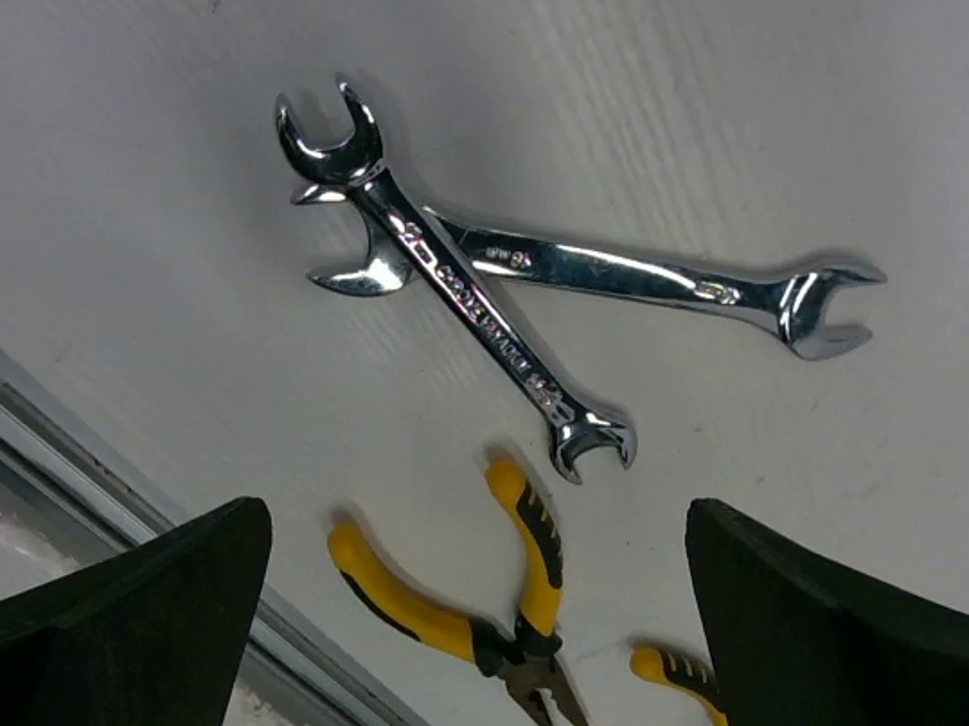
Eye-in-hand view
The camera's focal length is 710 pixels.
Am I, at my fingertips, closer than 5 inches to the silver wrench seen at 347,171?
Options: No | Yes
Yes
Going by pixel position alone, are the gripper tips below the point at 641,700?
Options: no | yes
no
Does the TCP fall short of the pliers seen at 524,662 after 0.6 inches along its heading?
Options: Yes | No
Yes
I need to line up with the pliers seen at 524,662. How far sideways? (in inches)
Right 0.6 inches.
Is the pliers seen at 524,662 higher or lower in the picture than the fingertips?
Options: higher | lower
lower
